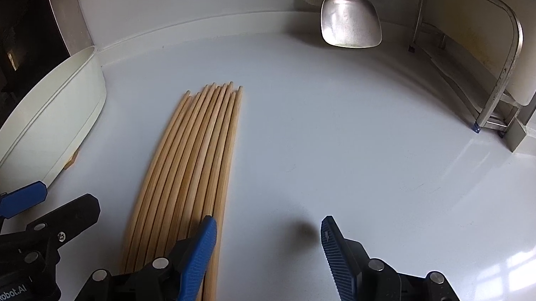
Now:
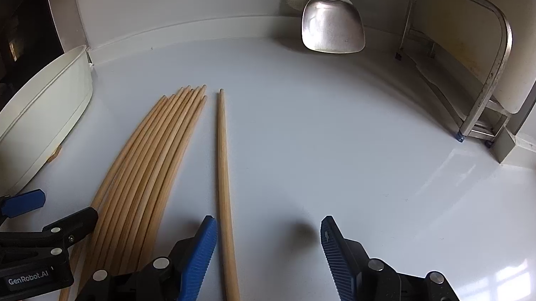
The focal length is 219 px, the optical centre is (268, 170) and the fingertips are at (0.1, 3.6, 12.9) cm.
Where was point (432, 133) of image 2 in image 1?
[449, 125]
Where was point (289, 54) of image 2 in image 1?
[307, 49]
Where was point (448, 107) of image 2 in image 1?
[465, 100]
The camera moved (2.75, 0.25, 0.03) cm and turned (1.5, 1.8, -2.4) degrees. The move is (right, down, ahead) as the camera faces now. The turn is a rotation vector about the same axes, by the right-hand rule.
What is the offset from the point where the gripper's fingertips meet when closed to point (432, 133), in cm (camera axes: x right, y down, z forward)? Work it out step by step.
Match in image 1: (449, 125)
Lens distortion: too large to triangulate
Estimated depth ≈ 18.8 cm
Right of the camera ≈ 18.0 cm
Down from the camera ≈ -4.1 cm
Offset = (right, down, depth) - fingertips = (18.0, -4.1, 18.8) - (0.1, 3.6, 12.9) = (17.9, -7.7, 5.9) cm
If I closed now, would that point be between the fingertips? no
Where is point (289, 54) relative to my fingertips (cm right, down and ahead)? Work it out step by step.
Match in image 1: (307, 49)
Lens distortion: too large to triangulate
Estimated depth ≈ 28.8 cm
Right of the camera ≈ 3.2 cm
Down from the camera ≈ -17.2 cm
Offset = (right, down, depth) - fingertips = (3.2, -17.2, 28.8) - (0.1, 3.6, 12.9) = (3.1, -20.8, 15.9) cm
If I closed now, would that point be between the fingertips? no
